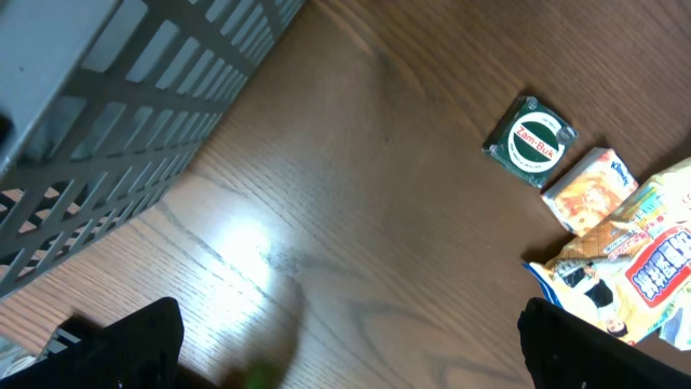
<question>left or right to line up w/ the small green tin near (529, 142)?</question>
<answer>right</answer>
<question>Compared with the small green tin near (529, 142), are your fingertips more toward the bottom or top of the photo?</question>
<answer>bottom</answer>
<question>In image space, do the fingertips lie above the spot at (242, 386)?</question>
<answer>yes</answer>
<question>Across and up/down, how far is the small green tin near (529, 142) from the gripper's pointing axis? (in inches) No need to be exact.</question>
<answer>7 inches right, 1 inch down</answer>
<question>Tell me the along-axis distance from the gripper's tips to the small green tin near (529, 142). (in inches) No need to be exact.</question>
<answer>roughly 10 inches</answer>
